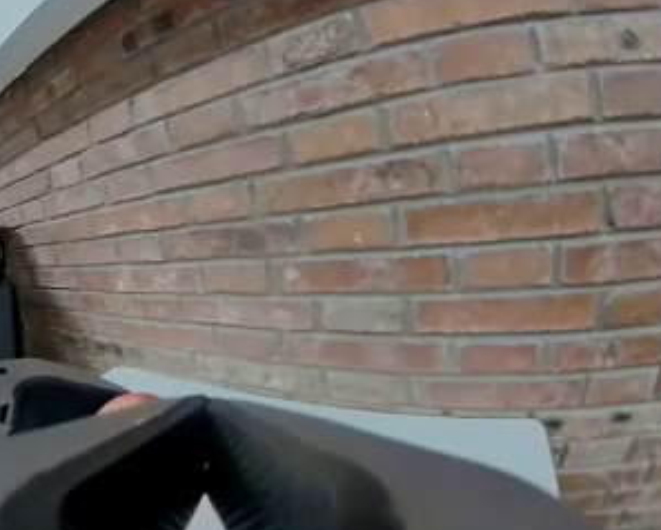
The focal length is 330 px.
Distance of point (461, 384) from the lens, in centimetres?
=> Around 45.8 centimetres.
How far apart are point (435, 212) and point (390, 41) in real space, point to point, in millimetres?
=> Estimated: 197 millimetres.
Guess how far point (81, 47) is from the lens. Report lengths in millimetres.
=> I'd estimate 401 millimetres.
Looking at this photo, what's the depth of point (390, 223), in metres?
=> Roughly 0.413 metres.
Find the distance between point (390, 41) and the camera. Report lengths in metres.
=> It's 0.341 metres away.
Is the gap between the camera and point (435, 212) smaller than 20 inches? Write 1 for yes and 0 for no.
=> 1
